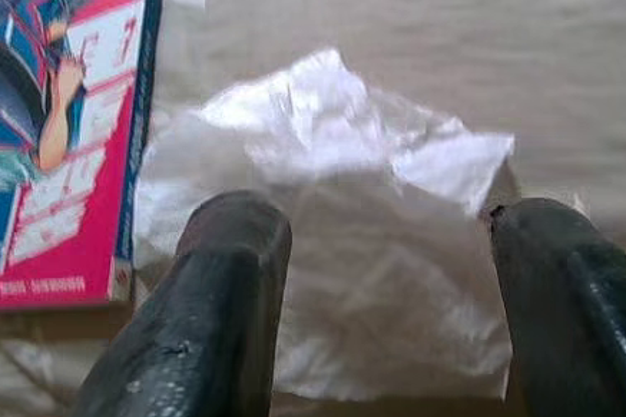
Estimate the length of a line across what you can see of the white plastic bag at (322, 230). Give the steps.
Actual size ≈ 16.6 cm
Endpoints: (320, 397), (325, 50)
Size in pixels = sqrt((325 - 320)^2 + (397 - 50)^2) = 347 px
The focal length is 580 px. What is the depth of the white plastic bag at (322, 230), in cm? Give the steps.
Distance from the camera = focal length * actual size / size in pixels = 580 * 16.6 / 347 = 27.7 cm
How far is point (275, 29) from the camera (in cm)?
30.9
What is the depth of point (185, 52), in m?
0.301
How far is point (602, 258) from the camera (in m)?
0.073
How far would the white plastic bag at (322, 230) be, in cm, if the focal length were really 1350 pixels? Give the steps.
Distance from the camera = focal length * actual size / size in pixels = 1350 * 16.6 / 347 = 64.6 cm
